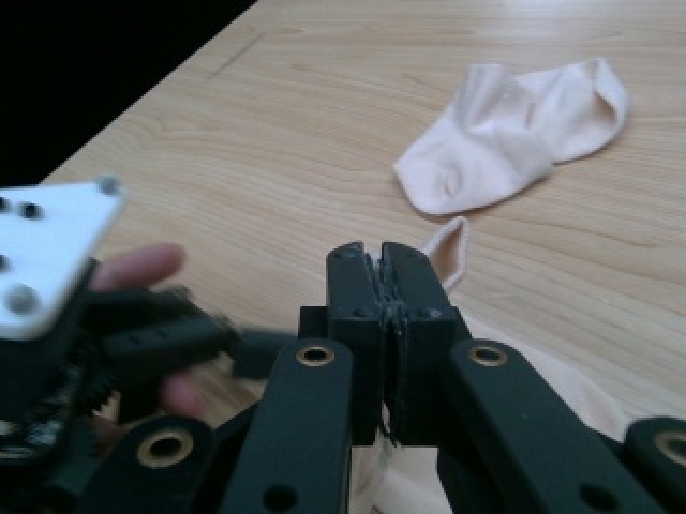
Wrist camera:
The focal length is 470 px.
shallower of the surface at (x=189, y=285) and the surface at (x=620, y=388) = the surface at (x=620, y=388)
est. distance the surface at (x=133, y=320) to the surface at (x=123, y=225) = 19.1 centimeters
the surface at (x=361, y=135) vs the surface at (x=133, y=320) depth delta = 13.8 centimeters
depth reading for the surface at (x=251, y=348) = 18.5 centimeters
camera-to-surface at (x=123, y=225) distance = 33.8 centimeters
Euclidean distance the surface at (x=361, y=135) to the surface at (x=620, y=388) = 21.1 centimeters
